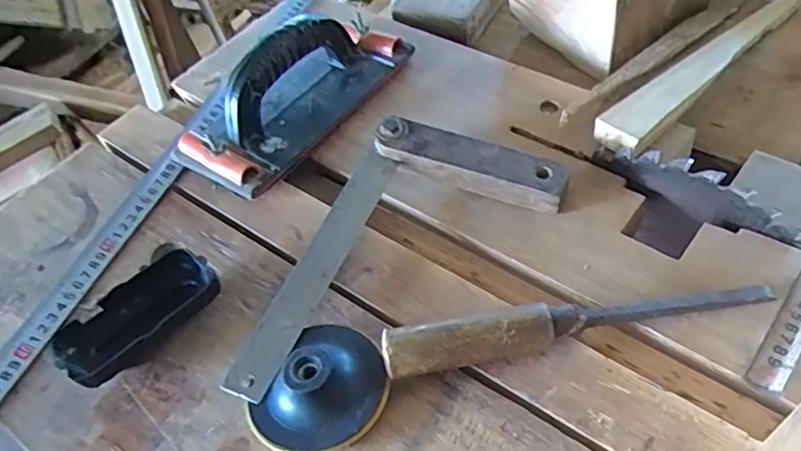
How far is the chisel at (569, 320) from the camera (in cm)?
39.8
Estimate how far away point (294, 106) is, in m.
0.51
